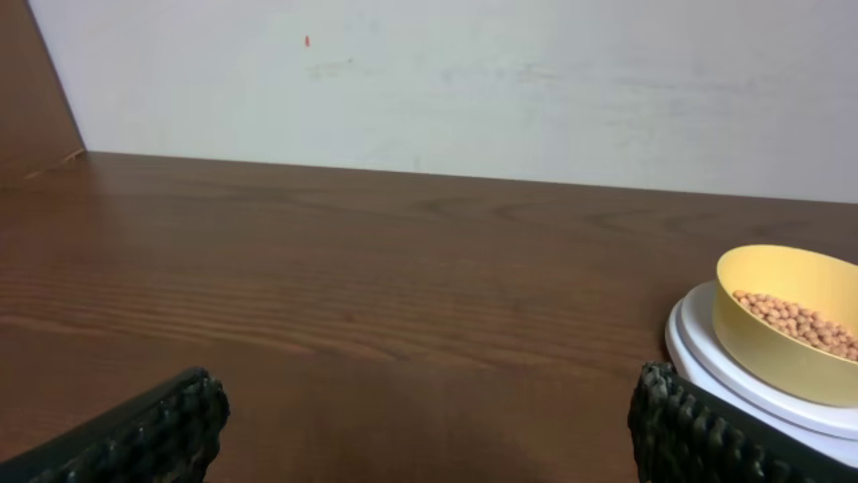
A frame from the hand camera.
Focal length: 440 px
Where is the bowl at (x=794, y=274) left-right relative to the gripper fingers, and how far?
right: 264 mm

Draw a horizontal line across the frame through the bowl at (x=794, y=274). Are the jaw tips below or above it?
below

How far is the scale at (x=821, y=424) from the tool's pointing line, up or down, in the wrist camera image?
down: 130 mm

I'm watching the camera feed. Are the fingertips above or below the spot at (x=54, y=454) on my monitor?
above

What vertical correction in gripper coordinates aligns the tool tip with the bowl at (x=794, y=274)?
down: 87 mm

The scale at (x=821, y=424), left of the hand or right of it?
right

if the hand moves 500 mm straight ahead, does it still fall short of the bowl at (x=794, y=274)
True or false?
false

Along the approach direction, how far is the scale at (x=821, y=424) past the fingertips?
~106 mm

